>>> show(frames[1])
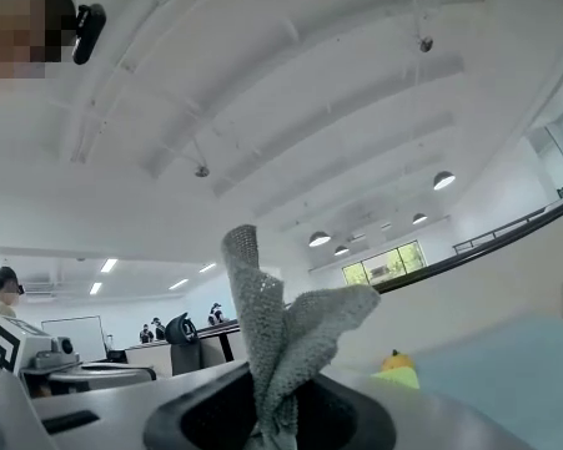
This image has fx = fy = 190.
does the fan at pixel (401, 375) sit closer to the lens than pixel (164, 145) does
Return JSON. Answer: {"result": true}
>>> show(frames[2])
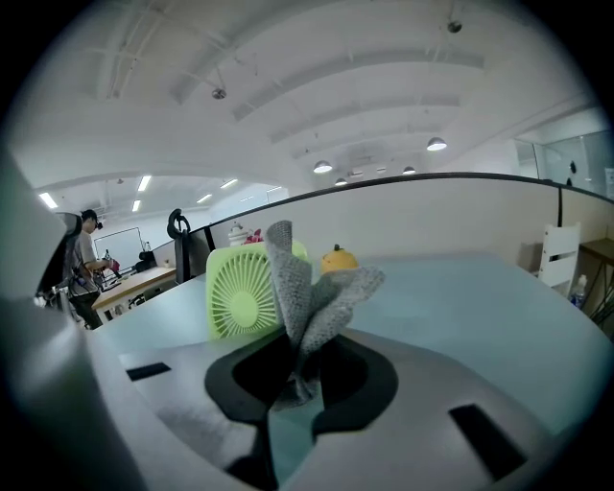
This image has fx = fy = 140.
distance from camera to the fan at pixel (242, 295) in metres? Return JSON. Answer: {"result_m": 0.13}
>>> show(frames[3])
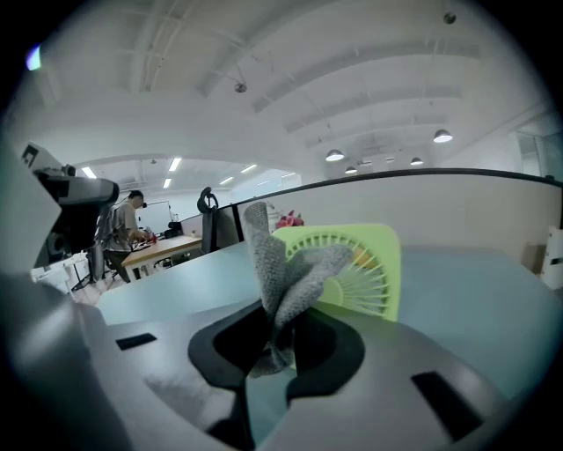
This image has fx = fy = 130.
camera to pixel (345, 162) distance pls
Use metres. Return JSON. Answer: {"result_m": 5.24}
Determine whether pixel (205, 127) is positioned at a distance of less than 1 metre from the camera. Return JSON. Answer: {"result": false}
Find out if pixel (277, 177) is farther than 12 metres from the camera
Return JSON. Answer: {"result": false}
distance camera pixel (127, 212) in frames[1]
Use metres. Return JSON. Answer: {"result_m": 2.41}
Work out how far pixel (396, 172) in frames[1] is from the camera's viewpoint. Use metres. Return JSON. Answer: {"result_m": 4.77}
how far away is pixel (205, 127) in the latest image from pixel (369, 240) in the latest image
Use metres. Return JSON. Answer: {"result_m": 3.43}
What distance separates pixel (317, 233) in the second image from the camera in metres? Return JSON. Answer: {"result_m": 0.51}
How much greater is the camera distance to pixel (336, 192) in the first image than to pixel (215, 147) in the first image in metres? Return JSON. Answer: {"result_m": 2.10}
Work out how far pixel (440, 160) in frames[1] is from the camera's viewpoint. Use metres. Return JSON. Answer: {"result_m": 4.50}
